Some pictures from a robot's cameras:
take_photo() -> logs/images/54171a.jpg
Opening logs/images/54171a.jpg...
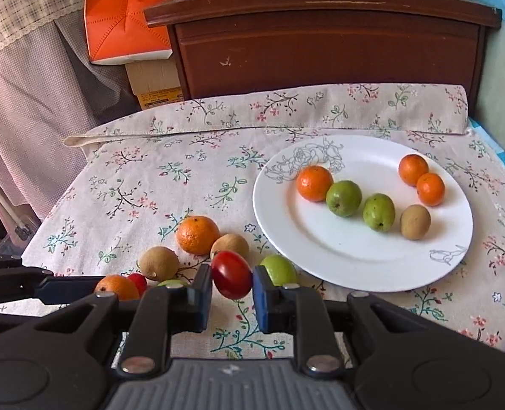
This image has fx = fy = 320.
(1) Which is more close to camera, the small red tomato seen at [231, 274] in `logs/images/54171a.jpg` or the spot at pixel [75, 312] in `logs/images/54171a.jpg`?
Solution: The spot at pixel [75, 312] in `logs/images/54171a.jpg`, by the look of it.
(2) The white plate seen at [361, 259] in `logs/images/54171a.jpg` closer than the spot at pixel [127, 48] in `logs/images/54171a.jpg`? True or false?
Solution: True.
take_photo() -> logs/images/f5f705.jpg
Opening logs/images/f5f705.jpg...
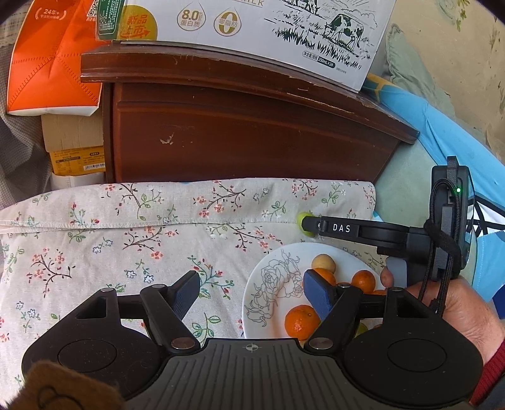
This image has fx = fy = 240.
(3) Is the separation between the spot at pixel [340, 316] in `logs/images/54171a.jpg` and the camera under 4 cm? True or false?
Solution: False.
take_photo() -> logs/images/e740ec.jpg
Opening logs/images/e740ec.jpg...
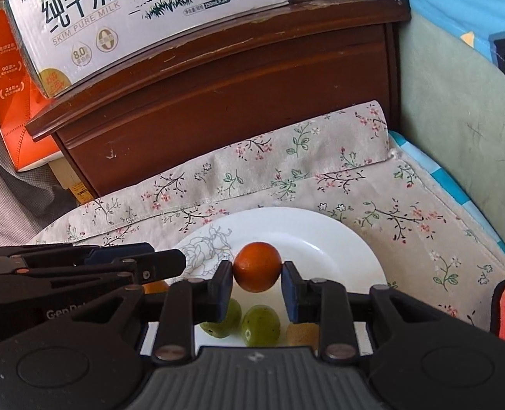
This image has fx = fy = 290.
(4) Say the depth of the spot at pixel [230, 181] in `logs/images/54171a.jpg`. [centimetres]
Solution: Approximately 32.1 cm.
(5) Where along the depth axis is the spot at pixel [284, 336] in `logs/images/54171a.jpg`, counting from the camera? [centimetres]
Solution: Maybe 19.4 cm.
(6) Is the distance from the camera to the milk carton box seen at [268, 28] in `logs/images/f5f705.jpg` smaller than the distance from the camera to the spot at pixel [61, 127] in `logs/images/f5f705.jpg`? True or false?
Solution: True.
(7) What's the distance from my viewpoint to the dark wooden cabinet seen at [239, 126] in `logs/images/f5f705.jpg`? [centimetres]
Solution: That's 24.7 cm.
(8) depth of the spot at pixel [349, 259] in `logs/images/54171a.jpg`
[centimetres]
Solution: It's 22.7 cm away.
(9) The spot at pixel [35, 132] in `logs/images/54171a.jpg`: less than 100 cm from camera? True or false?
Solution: True.
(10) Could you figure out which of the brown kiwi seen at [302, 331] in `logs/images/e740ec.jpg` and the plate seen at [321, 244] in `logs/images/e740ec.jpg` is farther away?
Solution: The plate, by depth.
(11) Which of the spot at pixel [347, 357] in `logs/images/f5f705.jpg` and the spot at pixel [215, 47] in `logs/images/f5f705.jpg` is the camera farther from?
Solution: The spot at pixel [215, 47] in `logs/images/f5f705.jpg`, by depth.
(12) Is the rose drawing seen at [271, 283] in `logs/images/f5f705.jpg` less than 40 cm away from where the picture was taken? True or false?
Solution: True.
